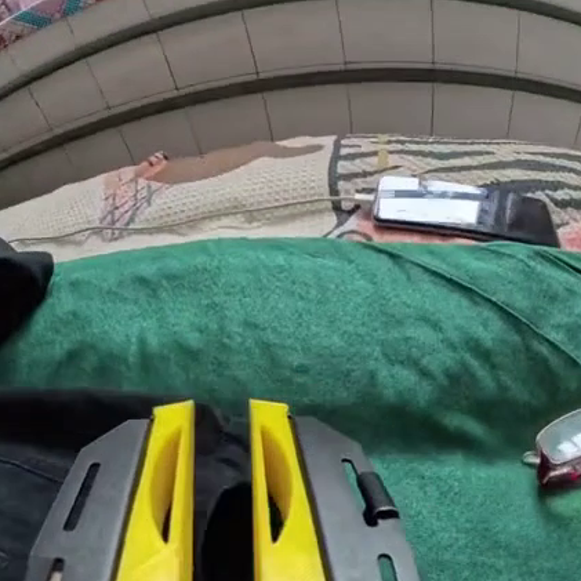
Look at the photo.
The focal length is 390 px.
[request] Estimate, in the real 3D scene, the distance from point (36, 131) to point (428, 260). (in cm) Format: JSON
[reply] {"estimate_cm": 120.3}
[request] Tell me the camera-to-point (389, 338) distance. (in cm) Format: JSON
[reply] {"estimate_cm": 24.3}
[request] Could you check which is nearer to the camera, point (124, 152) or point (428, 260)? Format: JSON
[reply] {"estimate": "point (428, 260)"}
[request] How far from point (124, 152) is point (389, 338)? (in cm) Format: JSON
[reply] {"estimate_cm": 107.2}
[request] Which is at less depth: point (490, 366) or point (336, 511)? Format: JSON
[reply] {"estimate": "point (336, 511)"}
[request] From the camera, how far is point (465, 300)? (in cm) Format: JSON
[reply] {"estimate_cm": 25.2}
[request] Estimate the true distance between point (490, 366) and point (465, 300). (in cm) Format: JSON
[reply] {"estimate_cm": 4.9}
